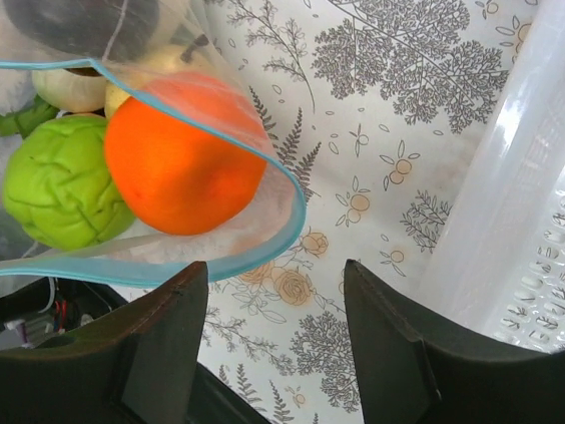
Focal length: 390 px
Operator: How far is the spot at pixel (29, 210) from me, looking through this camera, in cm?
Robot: About 18.2 centimetres.
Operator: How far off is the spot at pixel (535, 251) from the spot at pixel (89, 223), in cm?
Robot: About 23.8 centimetres.
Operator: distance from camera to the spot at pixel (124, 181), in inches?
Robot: About 6.4 inches.
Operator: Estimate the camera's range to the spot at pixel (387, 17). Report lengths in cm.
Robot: About 24.4 centimetres.
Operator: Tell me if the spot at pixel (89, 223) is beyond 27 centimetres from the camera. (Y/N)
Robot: N.
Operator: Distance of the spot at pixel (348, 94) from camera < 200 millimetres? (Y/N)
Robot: N.
